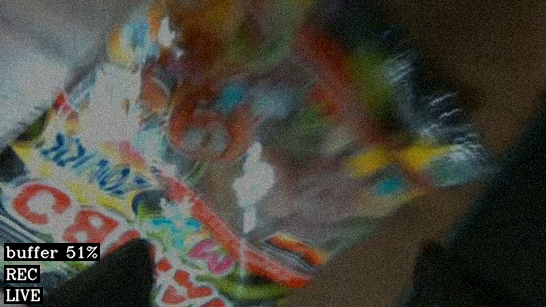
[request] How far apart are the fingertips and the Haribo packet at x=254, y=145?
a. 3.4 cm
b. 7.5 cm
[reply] a
